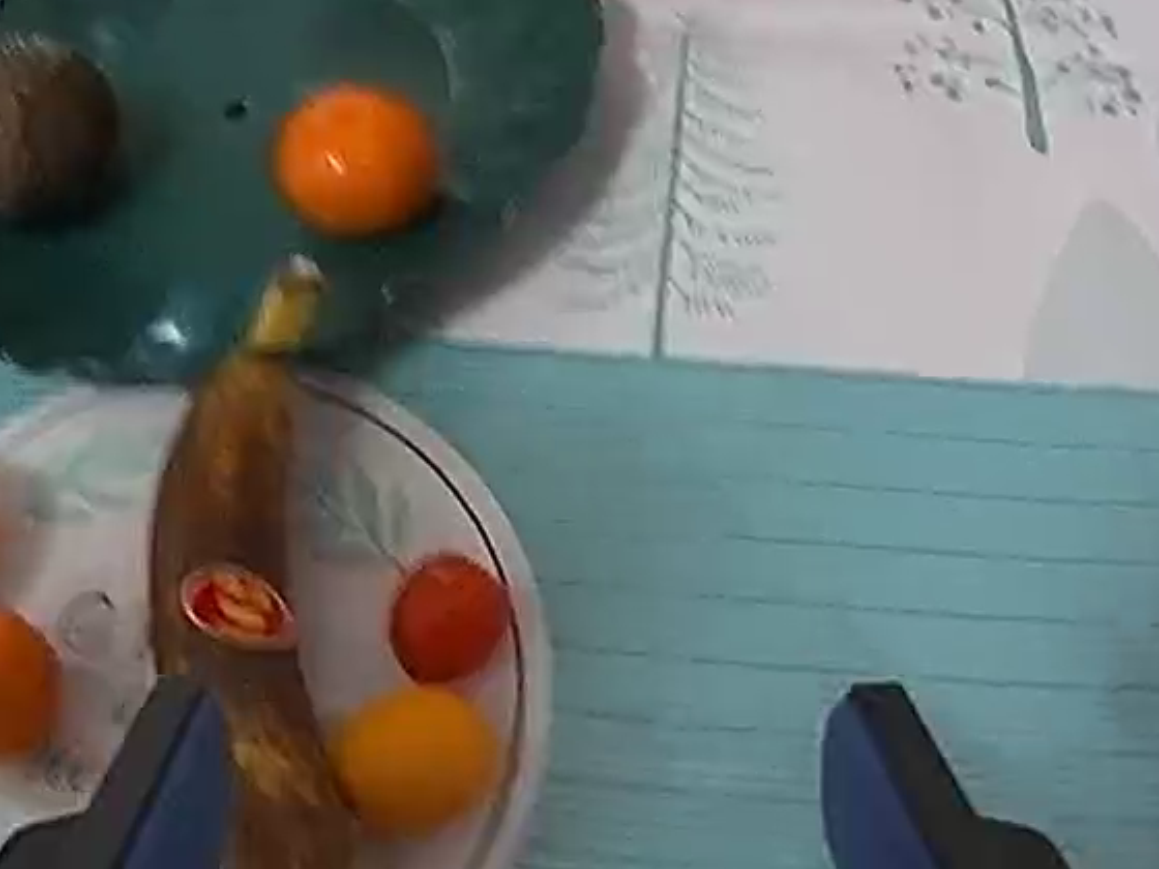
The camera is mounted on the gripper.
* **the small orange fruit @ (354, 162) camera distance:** 13.7 in
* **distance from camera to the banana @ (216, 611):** 10.9 in
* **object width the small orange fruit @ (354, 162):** 1.9 in
